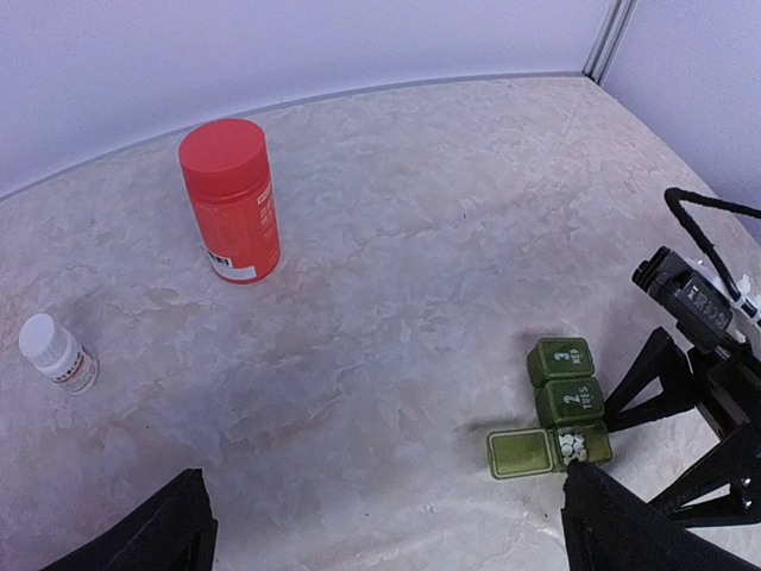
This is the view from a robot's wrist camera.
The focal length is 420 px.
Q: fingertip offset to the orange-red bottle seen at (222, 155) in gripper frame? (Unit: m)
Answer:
0.088m left; 0.058m up; 0.160m forward
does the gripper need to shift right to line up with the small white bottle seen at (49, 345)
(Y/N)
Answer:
N
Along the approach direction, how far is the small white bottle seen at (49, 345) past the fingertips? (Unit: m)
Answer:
0.091m
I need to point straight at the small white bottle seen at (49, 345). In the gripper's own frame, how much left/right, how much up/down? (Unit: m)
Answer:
0.192m left; 0.026m down
